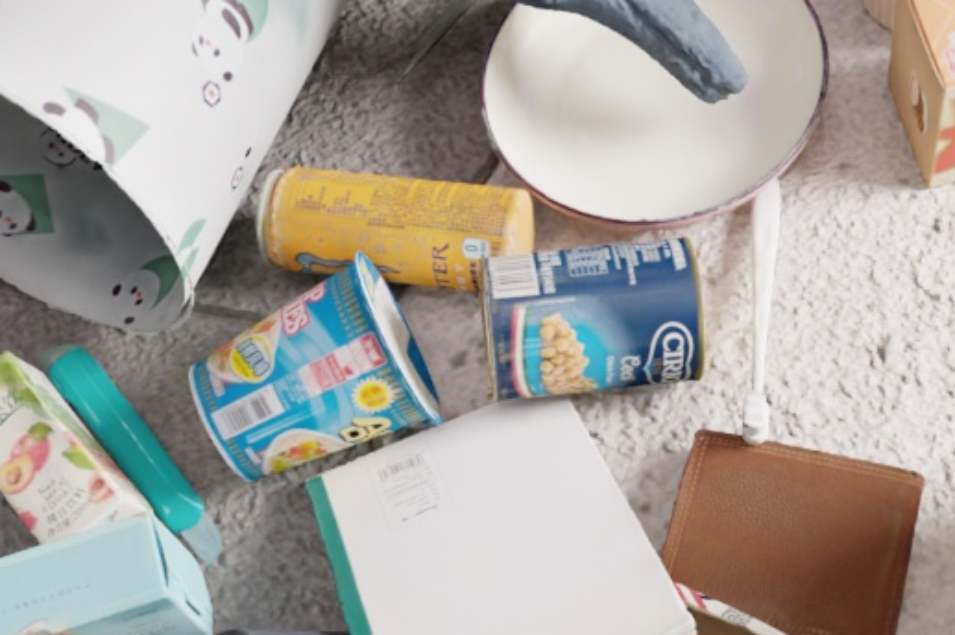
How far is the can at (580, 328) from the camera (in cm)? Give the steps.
Edges: (484, 329), (702, 308)
Physical size across the line of sight ~ 11.3 cm
Size in the image = sqrt((702 - 484)**2 + (329 - 308)**2) = 219 px
Focal length ~ 1690 px
Distance = focal length * physical size / size in the image = 1690 * 11.3 / 219 = 87.2 cm
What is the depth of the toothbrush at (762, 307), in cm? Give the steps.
Edges: (767, 183), (756, 444)
Physical size across the line of sight ~ 13.7 cm
Size in the image = sqrt((767 - 756)**2 + (444 - 183)**2) = 261 px
Distance = focal length * physical size / size in the image = 1690 * 13.7 / 261 = 88.7 cm
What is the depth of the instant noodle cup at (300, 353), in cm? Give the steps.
Edges: (207, 432), (411, 331)
Physical size across the line of sight ~ 12.0 cm
Size in the image = sqrt((411 - 207)**2 + (432 - 331)**2) = 228 px
Distance = focal length * physical size / size in the image = 1690 * 12.0 / 228 = 88.9 cm
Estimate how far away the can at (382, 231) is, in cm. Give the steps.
Edges: (256, 217), (533, 245)
Physical size across the line of sight ~ 15.3 cm
Size in the image = sqrt((533 - 256)**2 + (245 - 217)**2) = 278 px
Distance = focal length * physical size / size in the image = 1690 * 15.3 / 278 = 93.0 cm
